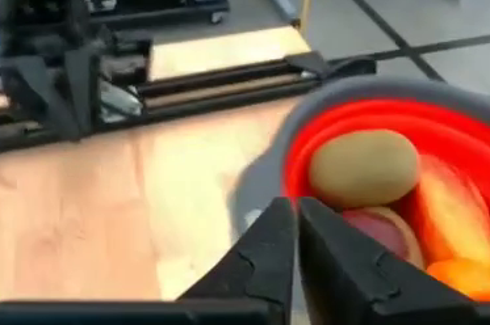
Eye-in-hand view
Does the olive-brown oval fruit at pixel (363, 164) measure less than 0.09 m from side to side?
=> Yes
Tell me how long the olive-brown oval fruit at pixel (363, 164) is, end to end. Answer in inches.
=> close to 2.7 in
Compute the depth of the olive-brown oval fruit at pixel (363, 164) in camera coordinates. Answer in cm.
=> Somewhere near 26.5 cm.
